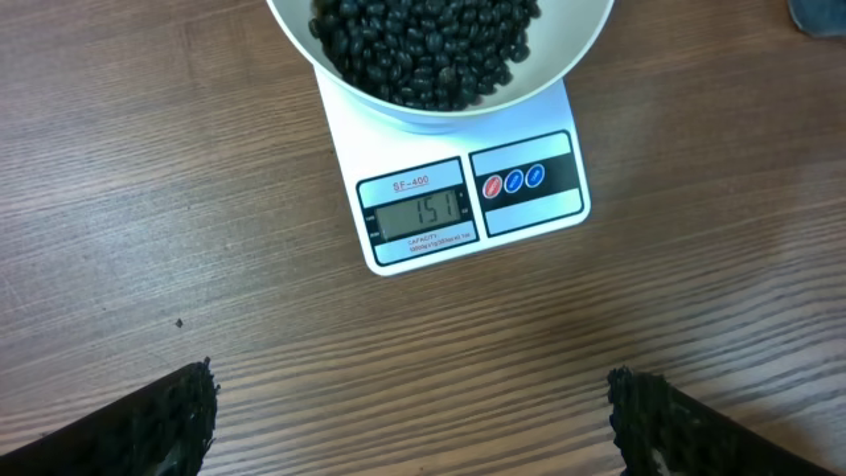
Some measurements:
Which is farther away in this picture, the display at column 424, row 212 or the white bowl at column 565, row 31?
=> I think the display.
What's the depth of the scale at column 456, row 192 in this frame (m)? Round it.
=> 0.27 m from the camera.
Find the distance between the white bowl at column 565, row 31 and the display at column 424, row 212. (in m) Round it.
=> They're about 0.13 m apart.
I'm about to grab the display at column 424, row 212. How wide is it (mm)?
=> Around 20 mm across.
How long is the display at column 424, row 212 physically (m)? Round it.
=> It's 0.05 m long.
